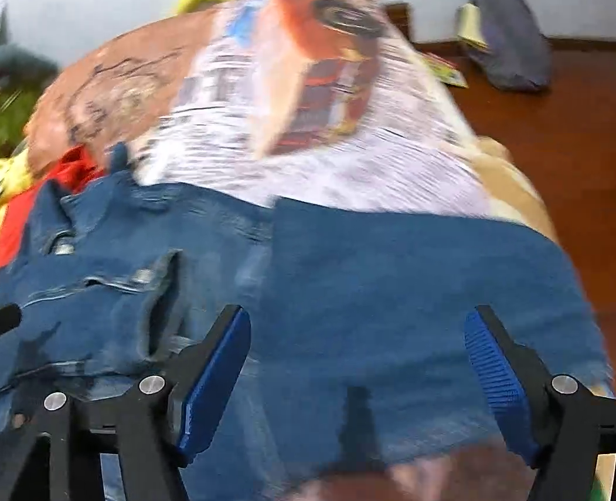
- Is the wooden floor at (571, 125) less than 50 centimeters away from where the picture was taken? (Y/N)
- N
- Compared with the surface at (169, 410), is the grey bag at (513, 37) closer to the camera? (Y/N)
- N
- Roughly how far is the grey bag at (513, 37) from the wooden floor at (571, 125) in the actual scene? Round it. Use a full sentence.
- The Euclidean distance from the grey bag at (513, 37) to the wooden floor at (571, 125) measures 39 centimeters.
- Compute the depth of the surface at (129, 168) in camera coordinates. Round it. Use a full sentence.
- Relative to the camera, the surface at (129, 168) sits at a depth of 38 centimeters.
